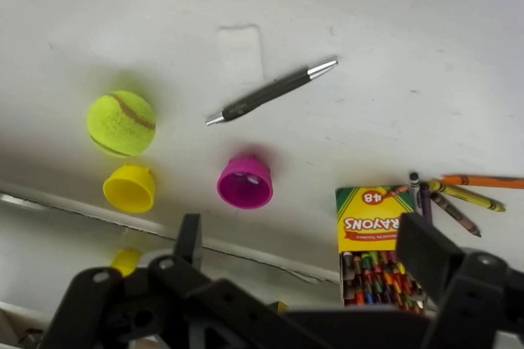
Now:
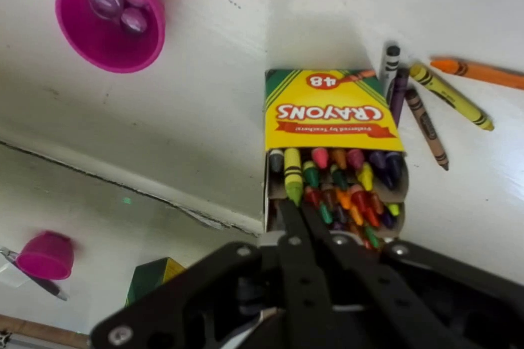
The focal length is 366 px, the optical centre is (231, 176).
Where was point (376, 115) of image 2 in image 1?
hidden
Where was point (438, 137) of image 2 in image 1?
[465, 218]
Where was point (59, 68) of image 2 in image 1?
[212, 200]
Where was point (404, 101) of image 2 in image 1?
[431, 201]
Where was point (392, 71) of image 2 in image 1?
[416, 187]
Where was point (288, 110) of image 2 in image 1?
[351, 222]
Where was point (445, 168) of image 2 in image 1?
[478, 235]
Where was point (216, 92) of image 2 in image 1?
[305, 204]
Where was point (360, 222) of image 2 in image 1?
[400, 291]
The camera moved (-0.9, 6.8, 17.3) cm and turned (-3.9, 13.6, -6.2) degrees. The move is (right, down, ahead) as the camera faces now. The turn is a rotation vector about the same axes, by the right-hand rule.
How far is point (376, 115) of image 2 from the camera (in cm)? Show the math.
In image 1: hidden, so can't triangulate
Depth by eye ~ 21.1 cm
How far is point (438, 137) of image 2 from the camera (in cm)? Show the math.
In image 1: (465, 218)
Lens distortion: small
With the camera's turn undone = (465, 218) rotated by (3.9, -13.6, 6.2) degrees = (352, 207)
Shift in x = 352 - 438 = -86 px
Pixels from centre = 352 - 231 = 121 px
Depth = (focal length * move right - pixels from centre * move ahead) / shift = (366 * (-0.9) - 121 * 17.3) / (-86) = (-329.4 - 2093.3) / (-86) = -2422.7 / (-86) = 28.2 cm
